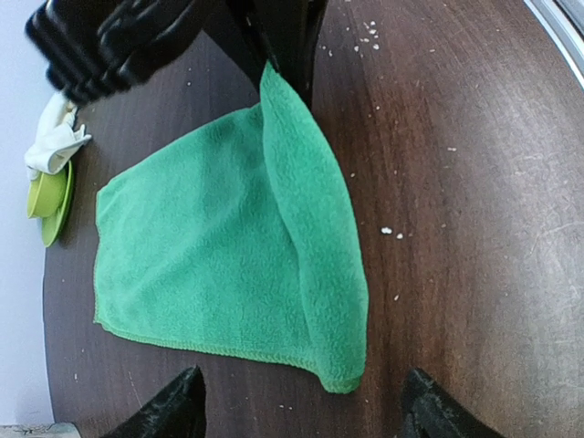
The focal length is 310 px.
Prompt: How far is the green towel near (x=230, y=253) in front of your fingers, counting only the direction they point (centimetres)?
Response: Something like 8.5 centimeters.

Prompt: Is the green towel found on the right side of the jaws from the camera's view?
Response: No

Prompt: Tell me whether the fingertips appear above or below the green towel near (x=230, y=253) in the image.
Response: The fingertips appear below the green towel near (x=230, y=253) in the image.

